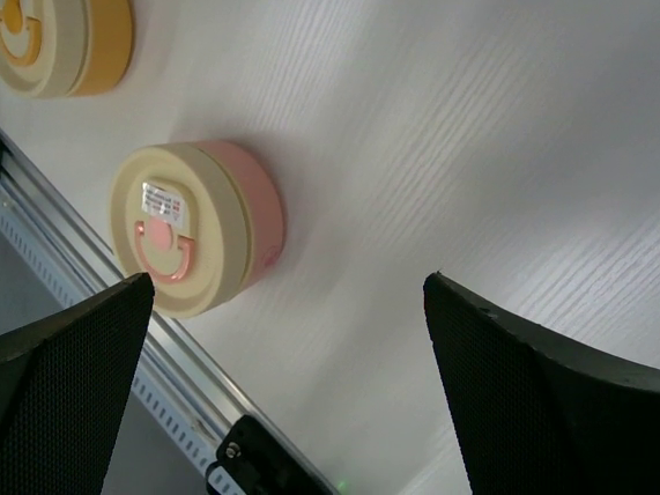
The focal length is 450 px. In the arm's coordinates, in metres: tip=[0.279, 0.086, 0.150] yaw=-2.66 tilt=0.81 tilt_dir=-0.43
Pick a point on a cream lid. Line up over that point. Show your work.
Cream lid: at (173, 208)
Going straight down, the gripper lands at: (416, 204)
Error right in the picture ≈ -0.135 m
Error up in the picture ≈ -0.010 m
Picture right, in the arm's axes = (cos(yaw), sin(yaw)) = (cos(-2.66), sin(-2.66)) = (-0.886, -0.463)
Picture up, in the arm's axes = (-sin(yaw), cos(yaw)) = (0.463, -0.886)
Move = error right · picture right + error up · picture up = -0.135 · (-0.886, -0.463) + (-0.010) · (0.463, -0.886) = (0.115, 0.071) m
Target = tip + move = (0.279, 0.086) + (0.115, 0.071) = (0.394, 0.157) m
Distance to move = √(0.115² + 0.071²) = 0.135 m
Already lined up (within 0.02 m)? 0.135 ≥ 0.02, so no
